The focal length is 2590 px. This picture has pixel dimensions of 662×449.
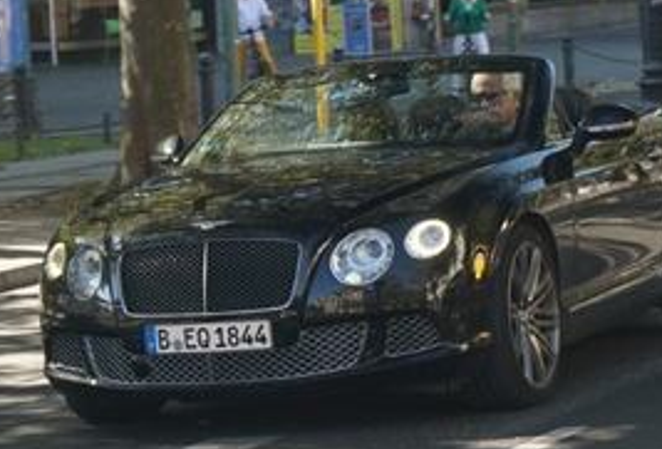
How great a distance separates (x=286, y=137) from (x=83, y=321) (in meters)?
1.60

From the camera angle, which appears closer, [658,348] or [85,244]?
[85,244]

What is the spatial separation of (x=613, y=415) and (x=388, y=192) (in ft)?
3.85

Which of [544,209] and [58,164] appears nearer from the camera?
[544,209]

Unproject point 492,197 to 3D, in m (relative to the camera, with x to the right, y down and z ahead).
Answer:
(0.60, -0.10, 9.72)

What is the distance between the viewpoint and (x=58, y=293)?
32.4ft

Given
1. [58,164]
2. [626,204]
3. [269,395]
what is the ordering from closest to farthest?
[269,395]
[626,204]
[58,164]

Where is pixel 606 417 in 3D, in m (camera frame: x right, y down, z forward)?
(1.01, 0.71, 9.56)

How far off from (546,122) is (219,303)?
80.2 inches

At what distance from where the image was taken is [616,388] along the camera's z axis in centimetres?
1035

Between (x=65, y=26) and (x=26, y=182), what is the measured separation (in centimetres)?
3214

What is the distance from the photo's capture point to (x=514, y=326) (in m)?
9.71

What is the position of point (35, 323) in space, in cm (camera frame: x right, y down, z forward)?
(-160, 54, 1406)

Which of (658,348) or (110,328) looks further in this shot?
(658,348)

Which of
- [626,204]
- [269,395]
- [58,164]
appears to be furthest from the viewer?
[58,164]

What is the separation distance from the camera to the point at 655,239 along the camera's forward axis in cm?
1136

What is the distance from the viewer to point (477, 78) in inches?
432

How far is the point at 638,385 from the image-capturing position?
34.1 ft

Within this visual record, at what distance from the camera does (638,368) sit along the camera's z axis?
10.9 m

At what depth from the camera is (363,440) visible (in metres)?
9.41

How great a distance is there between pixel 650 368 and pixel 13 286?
246 inches

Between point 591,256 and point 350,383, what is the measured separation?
5.52ft

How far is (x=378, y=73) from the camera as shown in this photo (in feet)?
36.8
